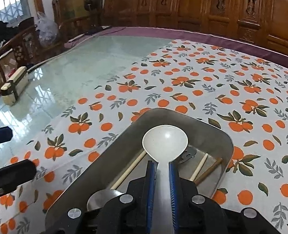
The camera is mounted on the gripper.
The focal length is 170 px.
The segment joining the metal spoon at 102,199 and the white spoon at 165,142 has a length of 10 cm.
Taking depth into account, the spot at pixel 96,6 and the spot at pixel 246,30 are 148 cm apart.
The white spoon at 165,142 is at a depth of 20 cm.
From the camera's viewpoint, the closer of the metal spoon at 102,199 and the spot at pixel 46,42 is the metal spoon at 102,199.
